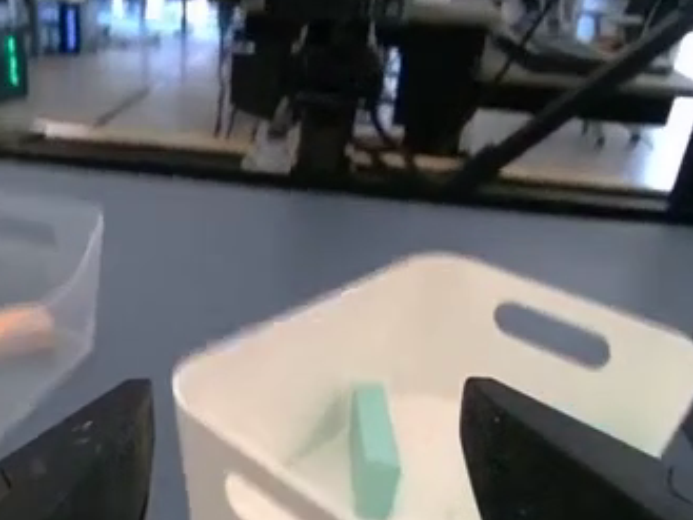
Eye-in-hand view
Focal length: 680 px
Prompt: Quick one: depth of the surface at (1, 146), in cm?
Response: 69.5

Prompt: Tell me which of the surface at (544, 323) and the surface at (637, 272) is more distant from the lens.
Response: surface at (637, 272)

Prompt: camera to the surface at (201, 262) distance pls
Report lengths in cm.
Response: 52.1

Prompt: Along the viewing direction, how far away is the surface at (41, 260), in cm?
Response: 39.4

